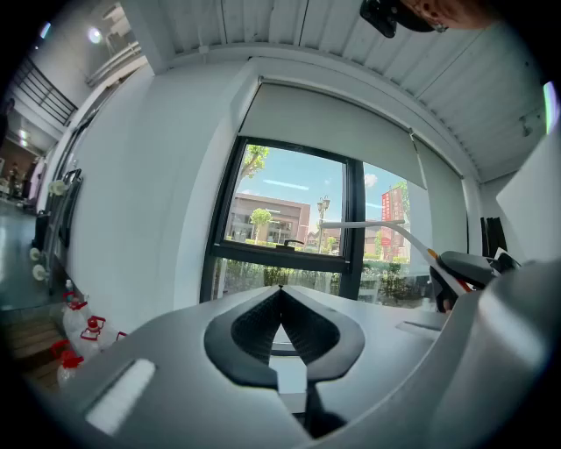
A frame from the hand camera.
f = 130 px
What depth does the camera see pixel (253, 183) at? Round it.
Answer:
84 centimeters
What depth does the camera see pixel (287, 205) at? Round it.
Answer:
84 centimeters
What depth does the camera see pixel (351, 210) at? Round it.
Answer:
80 centimeters
